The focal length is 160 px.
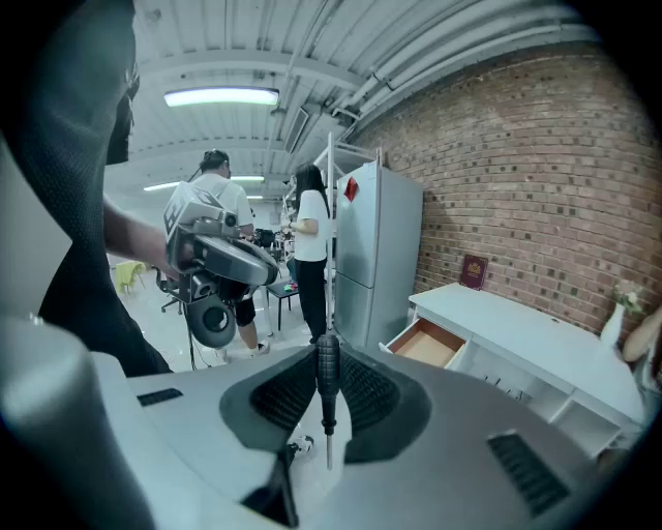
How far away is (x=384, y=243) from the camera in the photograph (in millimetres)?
1041

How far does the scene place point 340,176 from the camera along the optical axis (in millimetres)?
1493

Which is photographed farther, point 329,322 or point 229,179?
point 329,322

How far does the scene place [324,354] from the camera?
0.107m

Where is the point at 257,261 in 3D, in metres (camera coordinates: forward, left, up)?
(0.164, 0.080, 0.006)

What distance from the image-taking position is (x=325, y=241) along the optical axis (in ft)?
3.719

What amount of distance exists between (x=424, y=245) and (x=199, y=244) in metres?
1.480

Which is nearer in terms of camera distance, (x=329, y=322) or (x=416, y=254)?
(x=416, y=254)

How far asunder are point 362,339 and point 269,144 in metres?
3.292

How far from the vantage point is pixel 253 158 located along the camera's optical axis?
3.194 meters

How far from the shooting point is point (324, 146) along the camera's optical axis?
7.850 ft

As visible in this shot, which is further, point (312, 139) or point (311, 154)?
point (311, 154)

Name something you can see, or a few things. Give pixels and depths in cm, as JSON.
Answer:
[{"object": "screwdriver", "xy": [327, 375], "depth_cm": 9.9}]

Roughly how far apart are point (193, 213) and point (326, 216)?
1000 millimetres

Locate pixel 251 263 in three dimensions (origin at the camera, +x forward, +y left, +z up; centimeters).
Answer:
(15.6, 8.2, 0.4)

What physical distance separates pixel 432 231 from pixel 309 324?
1.309 meters

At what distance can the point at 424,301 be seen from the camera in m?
0.719

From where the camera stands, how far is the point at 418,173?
118.2 cm
